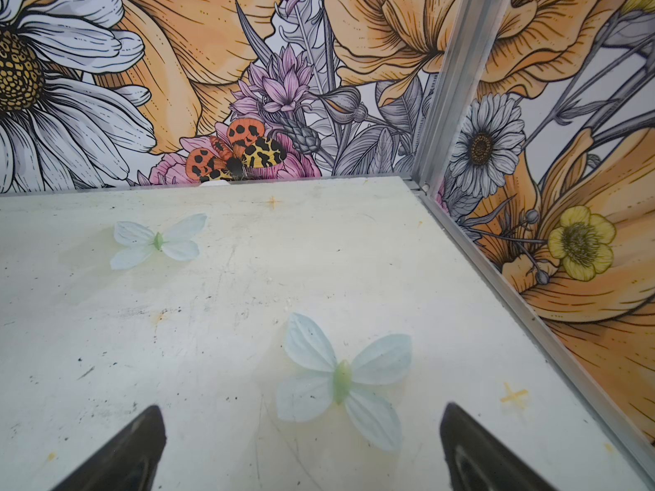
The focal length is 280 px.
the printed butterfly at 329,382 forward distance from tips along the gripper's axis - 8.4 centimetres
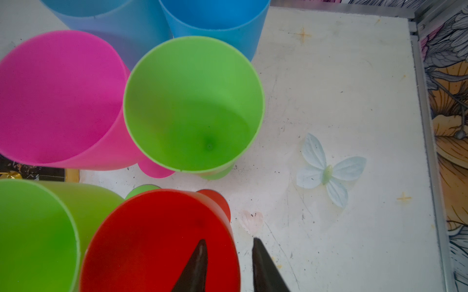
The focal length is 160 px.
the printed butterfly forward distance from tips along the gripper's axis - 15.6 centimetres
